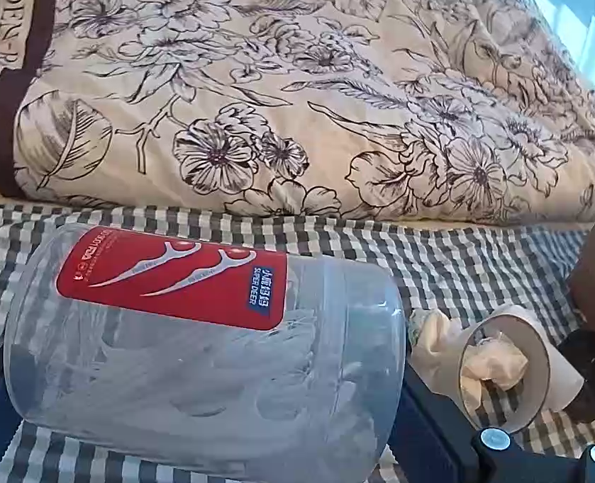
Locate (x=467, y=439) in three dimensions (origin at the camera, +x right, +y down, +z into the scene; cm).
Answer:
(3.7, 4.0, 7.9)

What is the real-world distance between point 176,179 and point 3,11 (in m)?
0.40

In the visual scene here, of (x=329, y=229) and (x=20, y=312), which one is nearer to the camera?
(x=20, y=312)

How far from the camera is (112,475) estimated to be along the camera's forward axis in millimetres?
199

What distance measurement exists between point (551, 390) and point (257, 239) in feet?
0.90

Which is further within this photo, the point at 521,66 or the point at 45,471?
the point at 521,66

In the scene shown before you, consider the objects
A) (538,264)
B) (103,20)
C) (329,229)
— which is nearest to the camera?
(329,229)

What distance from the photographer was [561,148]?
1.579ft

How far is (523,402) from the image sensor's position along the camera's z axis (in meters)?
0.28

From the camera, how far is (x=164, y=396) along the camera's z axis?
81 mm

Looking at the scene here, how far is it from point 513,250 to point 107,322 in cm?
45.7

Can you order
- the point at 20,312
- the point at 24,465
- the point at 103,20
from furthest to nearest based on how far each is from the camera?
the point at 103,20
the point at 24,465
the point at 20,312

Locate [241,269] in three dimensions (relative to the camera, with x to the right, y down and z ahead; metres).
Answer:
(-0.012, 0.006, 0.094)

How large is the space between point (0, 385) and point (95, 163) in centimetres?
28.9

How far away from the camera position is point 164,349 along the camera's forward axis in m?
0.08

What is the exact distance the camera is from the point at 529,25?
589 millimetres

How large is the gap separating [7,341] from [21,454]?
0.569 feet

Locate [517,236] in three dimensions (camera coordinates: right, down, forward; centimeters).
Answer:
(25.2, -0.4, 45.3)

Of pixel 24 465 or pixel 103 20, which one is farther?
pixel 103 20

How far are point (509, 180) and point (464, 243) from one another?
10.2cm

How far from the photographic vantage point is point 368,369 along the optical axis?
89 mm

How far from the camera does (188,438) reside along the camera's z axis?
0.268ft

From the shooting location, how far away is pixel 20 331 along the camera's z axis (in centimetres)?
8.0
